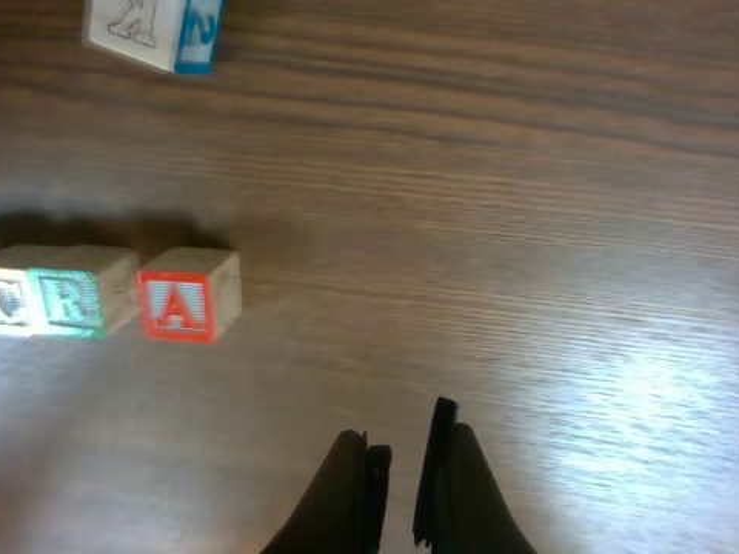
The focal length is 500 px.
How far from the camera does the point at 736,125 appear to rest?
178 mm

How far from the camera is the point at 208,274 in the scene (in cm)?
19.4

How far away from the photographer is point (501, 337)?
22.0 cm

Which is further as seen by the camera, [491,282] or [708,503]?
[708,503]

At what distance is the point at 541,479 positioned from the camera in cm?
24.5

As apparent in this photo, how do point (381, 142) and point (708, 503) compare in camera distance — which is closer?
point (381, 142)

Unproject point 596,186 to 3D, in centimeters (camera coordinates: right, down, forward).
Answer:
(8.8, -3.5, 19.2)

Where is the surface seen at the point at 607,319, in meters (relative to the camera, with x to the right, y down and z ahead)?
(0.101, 0.018, 0.211)

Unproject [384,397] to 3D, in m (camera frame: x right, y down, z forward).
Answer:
(0.007, 0.058, 0.238)

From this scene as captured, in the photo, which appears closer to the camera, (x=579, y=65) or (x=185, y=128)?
(x=579, y=65)

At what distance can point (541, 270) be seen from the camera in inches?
8.12

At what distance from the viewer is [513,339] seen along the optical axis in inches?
8.63

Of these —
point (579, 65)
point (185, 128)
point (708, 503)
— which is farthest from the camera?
point (708, 503)

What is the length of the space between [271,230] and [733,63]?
0.183 metres

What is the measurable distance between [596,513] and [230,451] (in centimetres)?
18.9

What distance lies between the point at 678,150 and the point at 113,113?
0.222 m

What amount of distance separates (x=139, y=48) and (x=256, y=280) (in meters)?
0.101

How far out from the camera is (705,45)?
171 millimetres

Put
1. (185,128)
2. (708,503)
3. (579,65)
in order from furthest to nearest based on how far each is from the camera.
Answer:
(708,503)
(185,128)
(579,65)

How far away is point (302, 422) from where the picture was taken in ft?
0.819

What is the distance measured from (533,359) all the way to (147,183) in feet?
0.606

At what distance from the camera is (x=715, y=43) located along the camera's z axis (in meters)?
0.170
